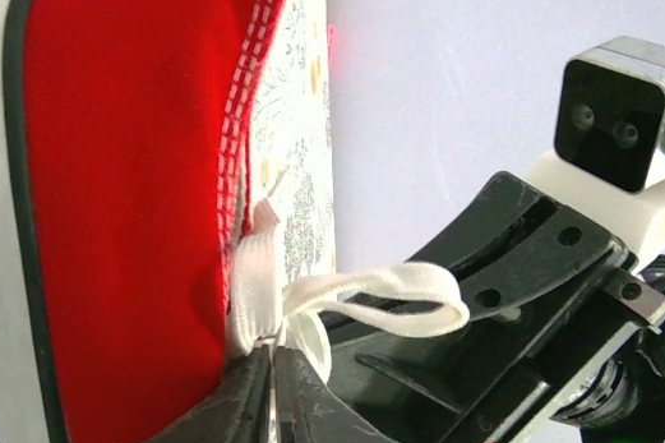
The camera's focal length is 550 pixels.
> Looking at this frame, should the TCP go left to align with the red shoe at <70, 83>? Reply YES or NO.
YES.
